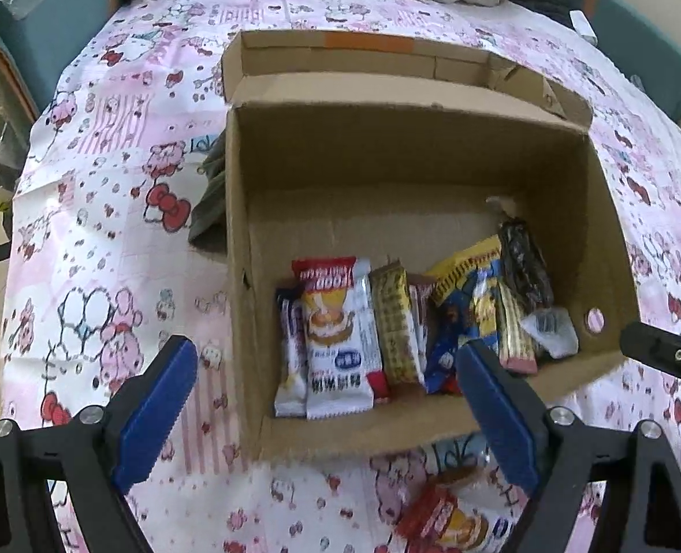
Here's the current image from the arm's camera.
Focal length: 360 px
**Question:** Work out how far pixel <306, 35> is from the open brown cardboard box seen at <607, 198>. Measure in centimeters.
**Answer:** about 31.6 cm

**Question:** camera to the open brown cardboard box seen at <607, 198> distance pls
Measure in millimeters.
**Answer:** about 222 mm

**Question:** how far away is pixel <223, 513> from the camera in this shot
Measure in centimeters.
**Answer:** about 19.1 cm

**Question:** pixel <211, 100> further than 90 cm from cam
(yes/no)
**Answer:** no

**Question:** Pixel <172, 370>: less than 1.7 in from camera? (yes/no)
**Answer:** no

